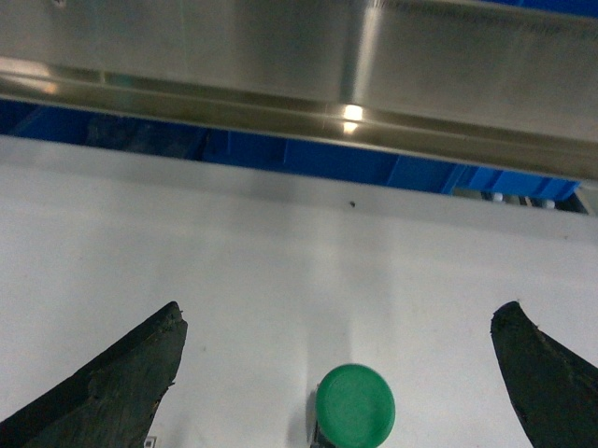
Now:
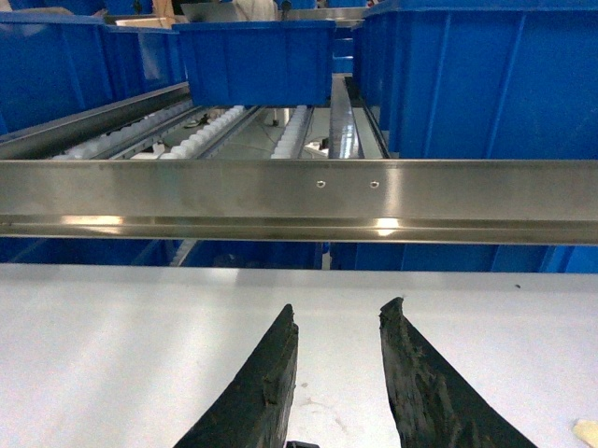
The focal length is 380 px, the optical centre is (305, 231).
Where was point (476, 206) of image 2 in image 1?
[256, 66]
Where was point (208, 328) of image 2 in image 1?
out of view
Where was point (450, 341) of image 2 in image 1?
[213, 276]
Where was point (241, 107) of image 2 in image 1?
out of view
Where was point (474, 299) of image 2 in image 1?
[283, 216]
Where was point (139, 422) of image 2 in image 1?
out of view
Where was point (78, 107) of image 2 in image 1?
out of view
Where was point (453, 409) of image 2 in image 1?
on the gripper
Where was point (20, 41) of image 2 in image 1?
out of view
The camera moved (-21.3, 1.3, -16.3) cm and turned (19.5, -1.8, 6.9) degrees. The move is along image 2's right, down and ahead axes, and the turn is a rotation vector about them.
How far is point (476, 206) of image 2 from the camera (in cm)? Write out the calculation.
Same point in image 1: (256, 66)
Lens distortion: small
Corrected for the turn = (256, 66) rotated by (-19.5, 1.8, -6.9) degrees = (261, 210)
Disparity in x = 261 - 476 = -215 px
Pixels from centre = 261 - 305 = -44 px
Depth = (focal length * move right - pixels from centre * move ahead) / disparity = (380 * (-21.3) - (-44) * (-16.3)) / (-215) = (-8094 - 717.2) / (-215) = -8811.2 / (-215) = 41.0 cm
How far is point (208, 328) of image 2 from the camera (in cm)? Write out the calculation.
Same point in image 1: out of view, so can't triangulate
Estimated depth: about 44.2 cm
